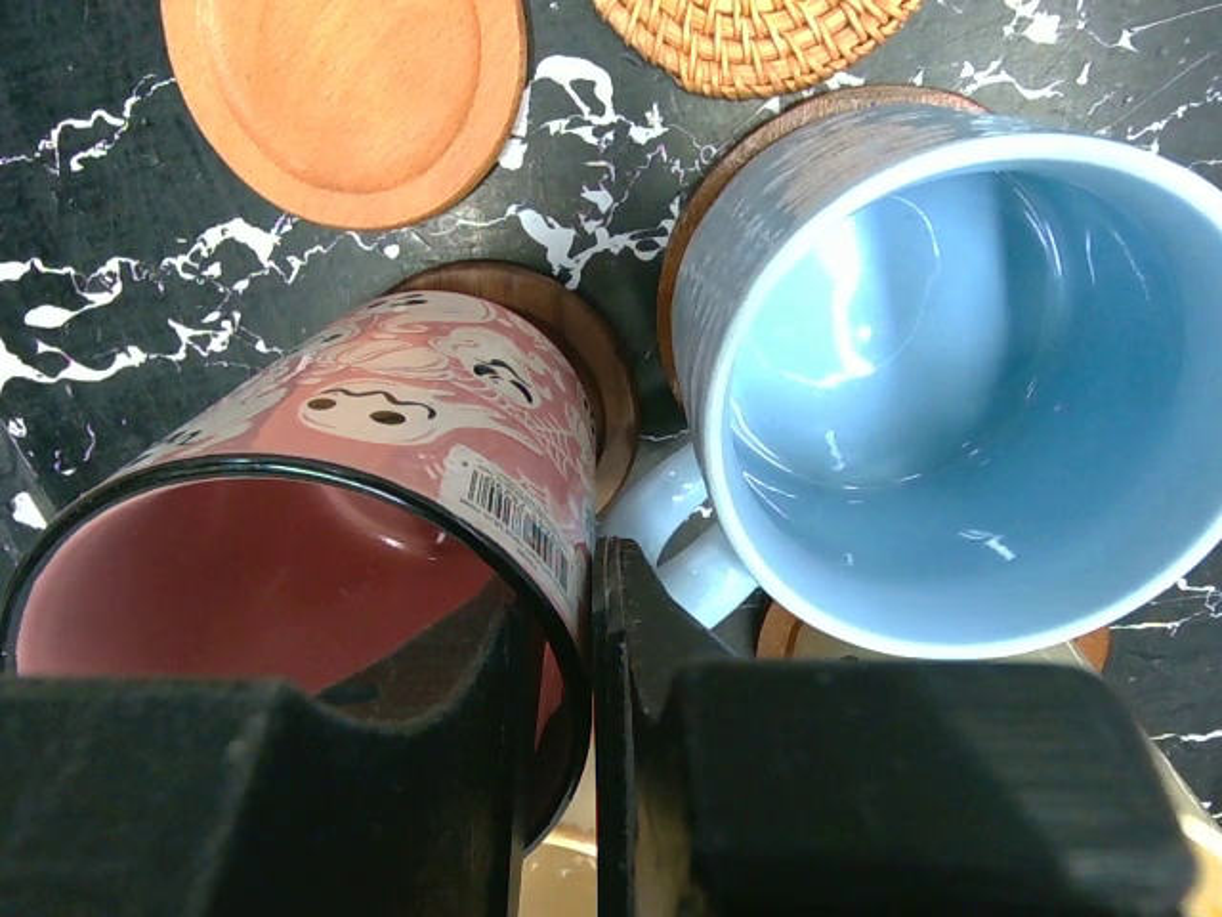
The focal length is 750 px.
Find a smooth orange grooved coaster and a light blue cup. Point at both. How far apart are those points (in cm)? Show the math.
Smooth orange grooved coaster: pixel (342, 88), depth ≈ 18.8 cm
Light blue cup: pixel (957, 365), depth ≈ 19.3 cm
Difference in the image plane ≈ 17.2 cm
Depth difference = 19.3 - 18.8 = 0.5 cm
Distance = sqrt(difference in the image plane^2 + depth difference^2) = sqrt(17.2^2 + 0.5^2) = 17.2 cm
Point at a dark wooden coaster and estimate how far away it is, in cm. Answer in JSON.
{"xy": [602, 371], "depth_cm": 21.3}
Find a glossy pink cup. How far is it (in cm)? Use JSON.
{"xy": [384, 409], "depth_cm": 11.5}
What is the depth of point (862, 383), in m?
0.201
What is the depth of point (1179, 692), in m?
0.254
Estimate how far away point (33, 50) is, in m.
0.195
